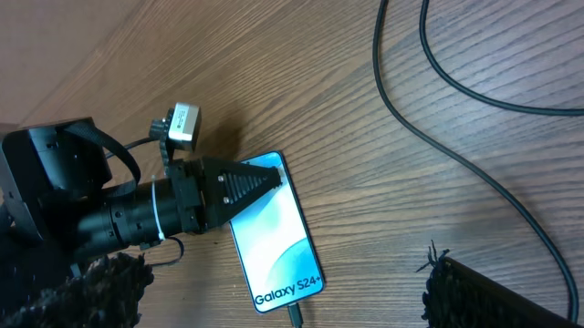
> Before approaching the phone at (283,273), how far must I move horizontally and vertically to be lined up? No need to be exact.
8 mm to the left, then 178 mm down
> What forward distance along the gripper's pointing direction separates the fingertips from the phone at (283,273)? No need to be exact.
approx. 176 mm
